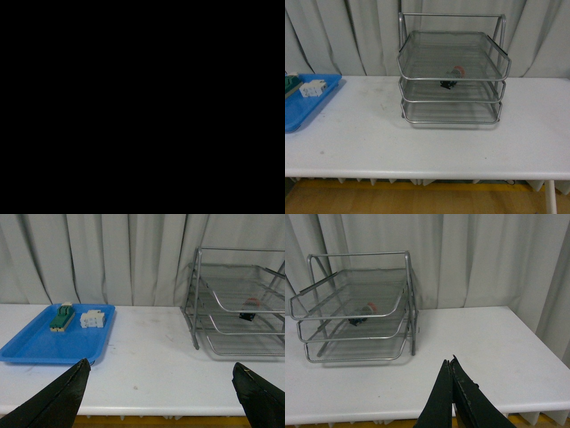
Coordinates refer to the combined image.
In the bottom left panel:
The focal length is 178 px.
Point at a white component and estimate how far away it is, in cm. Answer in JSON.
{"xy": [92, 319], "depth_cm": 60.3}
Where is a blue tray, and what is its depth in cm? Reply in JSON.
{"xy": [53, 341], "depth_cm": 54.3}
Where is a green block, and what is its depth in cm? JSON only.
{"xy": [61, 318], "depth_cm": 60.7}
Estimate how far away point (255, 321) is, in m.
0.663
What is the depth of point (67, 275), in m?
0.681
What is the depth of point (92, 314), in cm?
62.3
